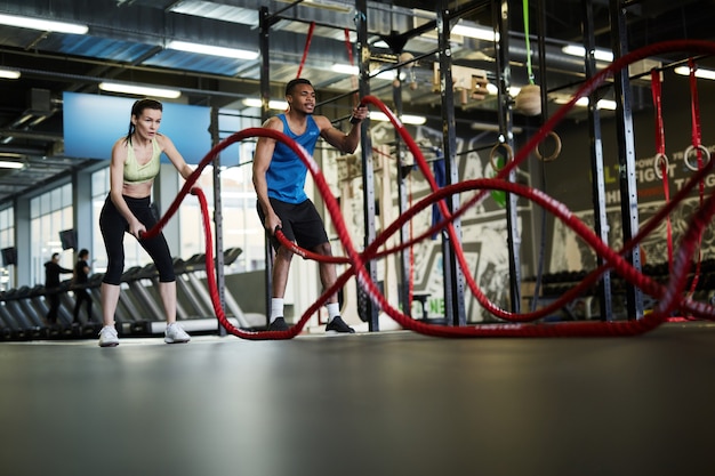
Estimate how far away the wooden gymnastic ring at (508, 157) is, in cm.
558.8
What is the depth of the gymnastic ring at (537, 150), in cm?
522.7
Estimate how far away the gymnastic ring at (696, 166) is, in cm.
521.5
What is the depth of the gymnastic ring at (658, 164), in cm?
535.2
